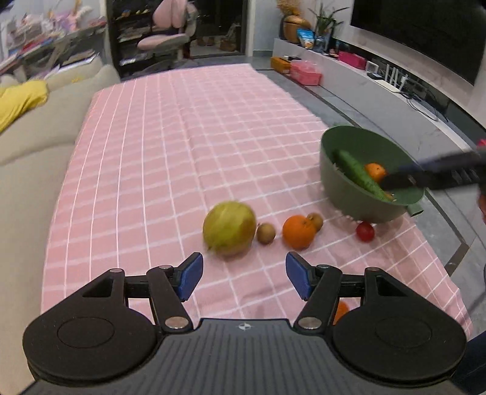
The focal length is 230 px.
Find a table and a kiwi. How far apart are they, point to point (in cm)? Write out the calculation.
Table: pixel (182, 137), depth ≈ 46.6 cm
Kiwi: pixel (266, 233), depth ≈ 29.4 cm
Offset in the image plane ≈ 24.4 cm
Depth offset = 46.6 − 29.4 = 17.2 cm
Straight-line distance = √(offset in the image plane² + depth offset²) = √(24.4² + 17.2²) = 29.9 cm
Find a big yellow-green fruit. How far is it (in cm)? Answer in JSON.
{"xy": [229, 228], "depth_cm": 25.6}
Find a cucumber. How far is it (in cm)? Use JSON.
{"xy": [361, 175], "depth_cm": 35.2}
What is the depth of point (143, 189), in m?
0.36
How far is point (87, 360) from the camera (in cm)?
3.6
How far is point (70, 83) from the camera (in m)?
0.85
